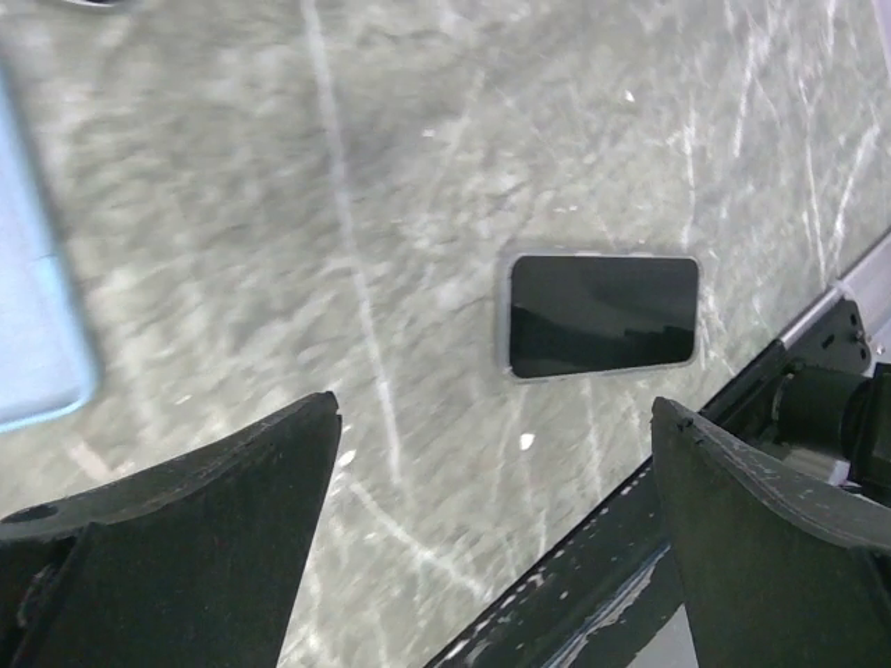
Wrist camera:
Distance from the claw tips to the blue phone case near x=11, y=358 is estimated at 215 millimetres.
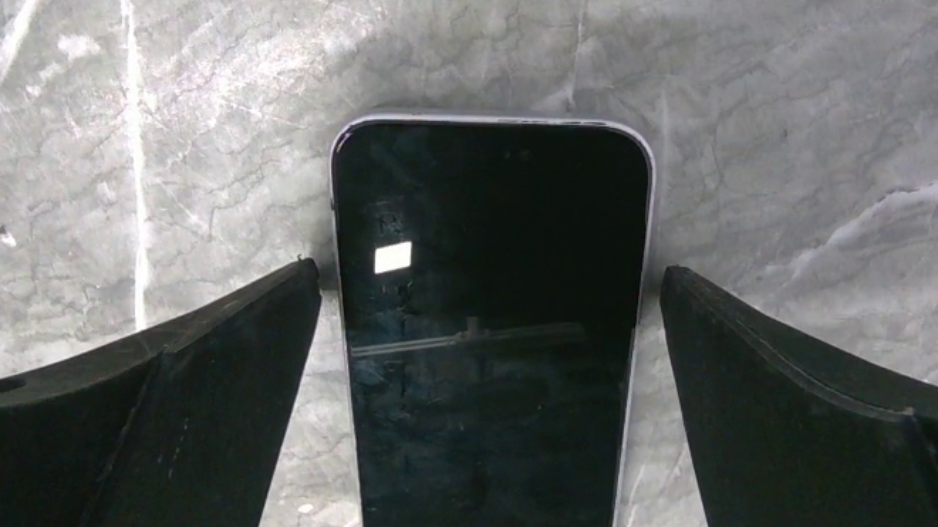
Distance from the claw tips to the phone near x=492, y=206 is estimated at 21 millimetres.
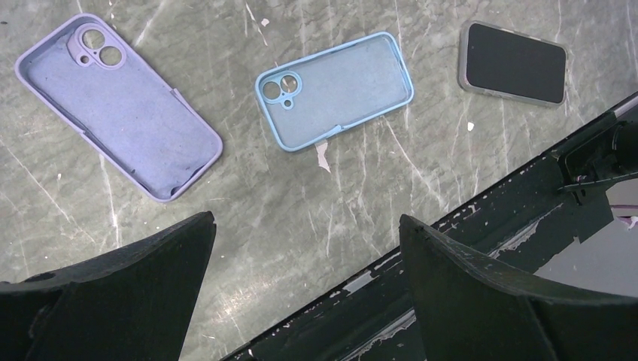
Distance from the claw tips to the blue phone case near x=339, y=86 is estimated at 200 millimetres.
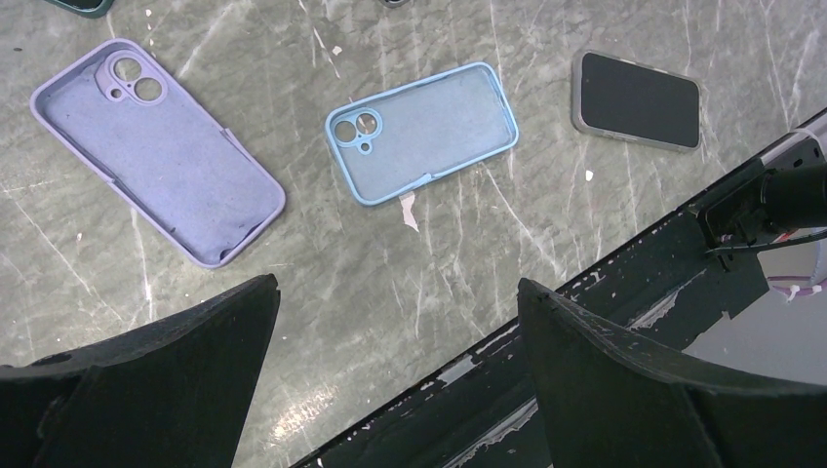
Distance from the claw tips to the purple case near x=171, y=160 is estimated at 213 millimetres.
